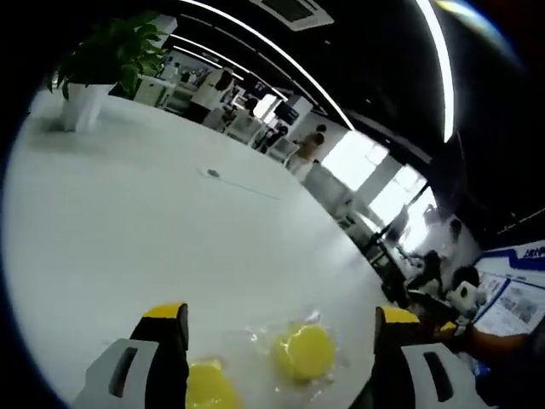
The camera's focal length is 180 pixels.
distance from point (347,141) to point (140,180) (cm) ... 600
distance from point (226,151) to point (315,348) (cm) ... 73
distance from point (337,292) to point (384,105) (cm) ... 395
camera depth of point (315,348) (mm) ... 178
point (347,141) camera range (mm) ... 5113
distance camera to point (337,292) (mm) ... 394
